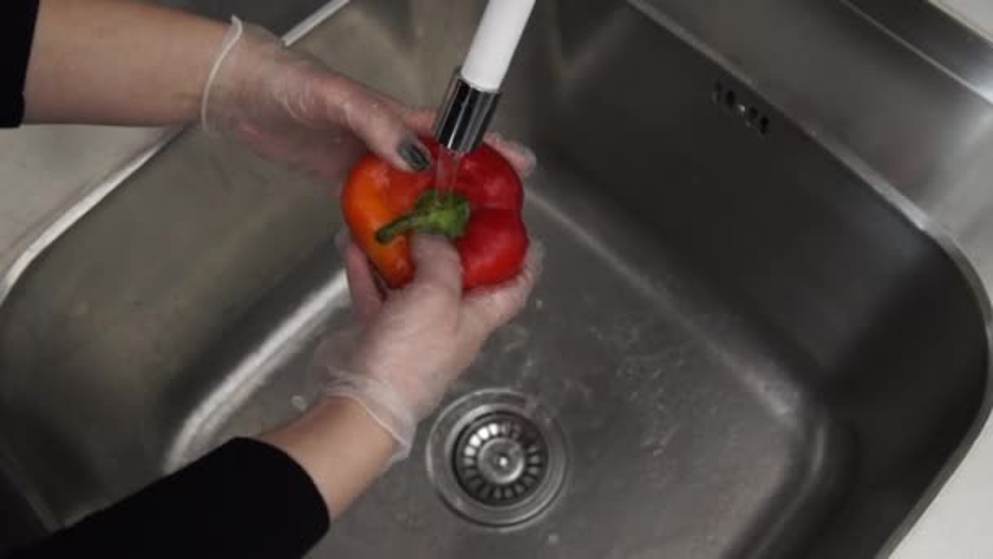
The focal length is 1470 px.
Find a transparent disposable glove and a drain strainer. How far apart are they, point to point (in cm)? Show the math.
Transparent disposable glove: at (312, 110), depth: about 79.8 cm
Drain strainer: at (497, 458), depth: about 97.3 cm
Gap in the image plane: about 23.3 cm
Depth gap = 97.3 - 79.8 = 17.5 cm
Total distance = sqrt(gap in the image plane^2 + depth gap^2) = sqrt(23.3^2 + 17.5^2) = 29.1 cm
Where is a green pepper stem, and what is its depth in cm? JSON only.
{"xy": [430, 218], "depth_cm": 77.1}
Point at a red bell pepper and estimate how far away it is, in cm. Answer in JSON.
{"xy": [440, 214], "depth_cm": 77.4}
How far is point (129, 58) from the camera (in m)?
0.774
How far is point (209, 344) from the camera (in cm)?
97.3
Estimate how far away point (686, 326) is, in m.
1.007
